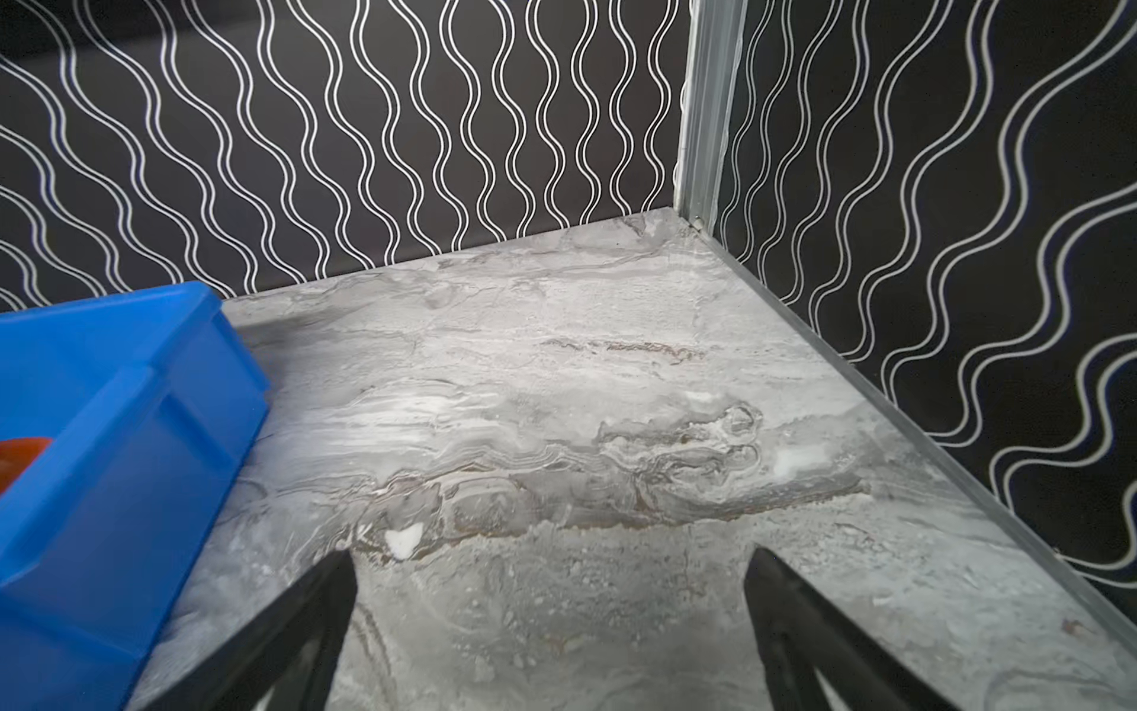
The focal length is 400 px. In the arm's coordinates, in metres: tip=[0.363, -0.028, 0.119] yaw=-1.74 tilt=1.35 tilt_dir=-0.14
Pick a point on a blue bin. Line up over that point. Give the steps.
Blue bin: at (132, 376)
Going straight down, the gripper lands at: (573, 694)
Offset right in the image ≈ -0.198 m
Offset up in the image ≈ 0.098 m
Image right, in the arm's axes = (cos(yaw), sin(yaw)) = (cos(-1.74), sin(-1.74)) = (-0.168, -0.986)
Image up, in the arm's axes = (-sin(yaw), cos(yaw)) = (0.986, -0.168)
Move = offset right × image right + offset up × image up = -0.198 × (-0.168, -0.986) + 0.098 × (0.986, -0.168) = (0.130, 0.179) m
Goal = tip + move = (0.363, -0.028) + (0.130, 0.179) = (0.493, 0.151) m
Length of the move = √(0.130² + 0.179²) = 0.221 m
Lined up to begin with (within 0.02 m)? 0.221 ≥ 0.02, so no
